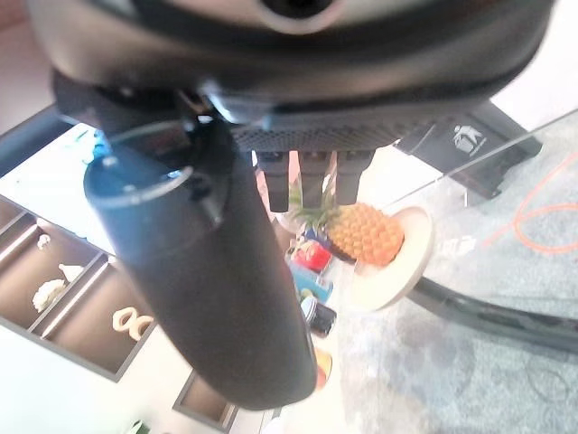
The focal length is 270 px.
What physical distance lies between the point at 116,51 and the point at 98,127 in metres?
0.017

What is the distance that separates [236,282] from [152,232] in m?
0.022

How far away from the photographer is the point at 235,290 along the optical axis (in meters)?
0.067

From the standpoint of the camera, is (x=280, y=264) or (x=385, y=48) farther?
(x=280, y=264)

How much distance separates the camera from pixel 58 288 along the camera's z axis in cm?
126.1

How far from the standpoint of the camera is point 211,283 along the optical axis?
64mm

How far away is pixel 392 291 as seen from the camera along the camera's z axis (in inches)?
14.97

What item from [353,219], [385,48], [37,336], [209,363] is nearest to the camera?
[385,48]

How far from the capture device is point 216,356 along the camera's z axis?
76 millimetres

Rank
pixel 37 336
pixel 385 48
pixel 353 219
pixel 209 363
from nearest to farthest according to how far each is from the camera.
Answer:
pixel 385 48 → pixel 209 363 → pixel 353 219 → pixel 37 336

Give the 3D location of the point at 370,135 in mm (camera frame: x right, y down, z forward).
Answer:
(22, -24, 73)

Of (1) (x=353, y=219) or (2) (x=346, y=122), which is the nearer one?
(2) (x=346, y=122)

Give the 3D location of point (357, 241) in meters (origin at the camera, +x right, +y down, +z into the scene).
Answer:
(0.111, 0.026, 0.445)

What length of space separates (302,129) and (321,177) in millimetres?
54

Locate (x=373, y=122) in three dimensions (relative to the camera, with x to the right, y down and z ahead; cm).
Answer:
(1.9, -2.3, 6.1)

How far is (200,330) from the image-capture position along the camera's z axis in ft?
0.230

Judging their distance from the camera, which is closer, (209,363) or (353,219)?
(209,363)

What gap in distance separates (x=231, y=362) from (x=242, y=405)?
2.3cm

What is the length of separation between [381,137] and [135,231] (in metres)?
0.064

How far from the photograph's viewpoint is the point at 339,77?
0.155 feet

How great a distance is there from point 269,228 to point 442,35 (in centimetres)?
5.1

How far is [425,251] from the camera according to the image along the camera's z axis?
0.370 m

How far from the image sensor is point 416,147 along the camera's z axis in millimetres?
780
